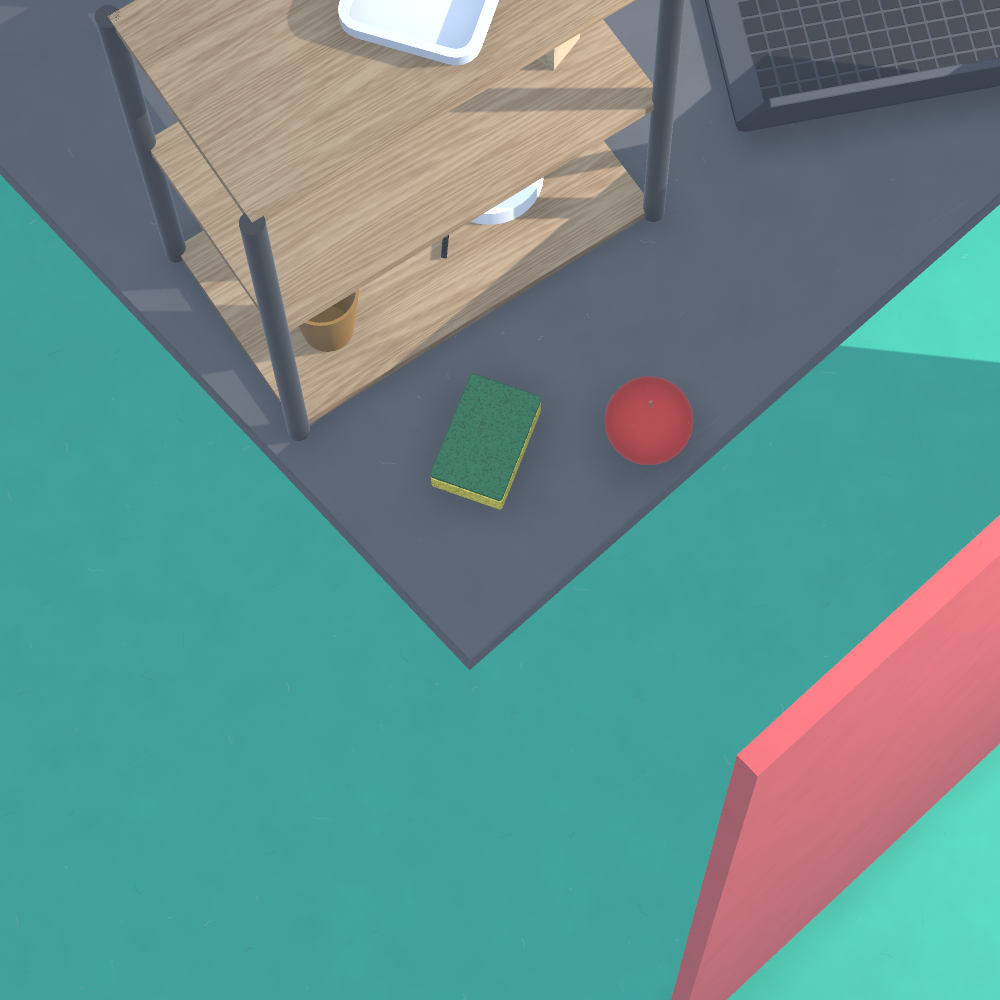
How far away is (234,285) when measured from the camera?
257.8 centimetres

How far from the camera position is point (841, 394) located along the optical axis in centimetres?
325.5

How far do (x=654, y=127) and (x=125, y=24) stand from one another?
49.5cm

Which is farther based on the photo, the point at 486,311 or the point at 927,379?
the point at 927,379

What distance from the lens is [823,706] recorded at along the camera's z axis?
1.878m

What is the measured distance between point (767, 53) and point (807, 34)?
44 millimetres

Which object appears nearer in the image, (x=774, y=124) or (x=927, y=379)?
(x=774, y=124)

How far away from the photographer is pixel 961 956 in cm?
303.5

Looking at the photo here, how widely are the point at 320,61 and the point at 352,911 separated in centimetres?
119.0

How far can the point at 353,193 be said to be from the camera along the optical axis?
2370mm

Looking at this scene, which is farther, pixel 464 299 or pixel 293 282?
pixel 464 299

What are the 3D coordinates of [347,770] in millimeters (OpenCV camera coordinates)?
(-170, 301, 3113)

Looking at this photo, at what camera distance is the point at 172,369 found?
3277 millimetres

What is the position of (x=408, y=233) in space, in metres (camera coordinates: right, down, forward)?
(-0.077, -0.224, 2.357)

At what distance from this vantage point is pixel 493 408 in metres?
2.514

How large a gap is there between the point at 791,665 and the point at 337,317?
2.733 feet

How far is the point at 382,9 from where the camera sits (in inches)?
85.88
